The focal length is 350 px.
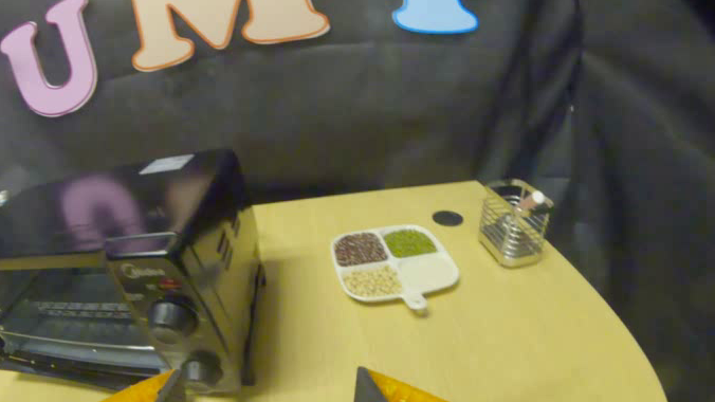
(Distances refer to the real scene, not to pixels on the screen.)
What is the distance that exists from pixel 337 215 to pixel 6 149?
0.842 m

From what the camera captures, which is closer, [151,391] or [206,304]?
[151,391]

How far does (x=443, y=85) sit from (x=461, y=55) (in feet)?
0.265

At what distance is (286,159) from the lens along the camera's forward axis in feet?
2.146

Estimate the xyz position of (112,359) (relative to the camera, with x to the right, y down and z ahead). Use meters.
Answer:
(-0.232, 0.176, 0.242)

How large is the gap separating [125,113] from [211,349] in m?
0.612

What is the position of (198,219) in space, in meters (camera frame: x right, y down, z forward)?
(-0.107, 0.013, 0.217)

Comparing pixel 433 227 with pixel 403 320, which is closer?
pixel 403 320

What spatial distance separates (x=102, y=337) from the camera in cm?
26.3

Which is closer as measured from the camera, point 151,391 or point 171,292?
point 151,391

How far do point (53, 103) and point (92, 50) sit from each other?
7.12 inches

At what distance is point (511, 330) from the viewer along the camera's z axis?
0.336 m

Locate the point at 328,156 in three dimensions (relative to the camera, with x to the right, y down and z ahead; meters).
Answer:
(-0.053, -0.099, 0.656)

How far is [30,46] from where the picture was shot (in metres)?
0.428

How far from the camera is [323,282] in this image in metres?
0.411

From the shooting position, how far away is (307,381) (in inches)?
11.07

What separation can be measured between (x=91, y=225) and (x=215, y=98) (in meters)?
0.458

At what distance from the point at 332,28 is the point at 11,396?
2.589ft

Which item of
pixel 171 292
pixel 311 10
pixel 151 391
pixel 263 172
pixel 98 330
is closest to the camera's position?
pixel 151 391

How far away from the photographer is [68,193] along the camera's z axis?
0.885 ft

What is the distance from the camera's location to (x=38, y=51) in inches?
17.47

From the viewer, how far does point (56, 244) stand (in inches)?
6.93

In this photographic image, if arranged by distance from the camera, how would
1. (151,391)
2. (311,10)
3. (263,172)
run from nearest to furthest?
(151,391) < (311,10) < (263,172)
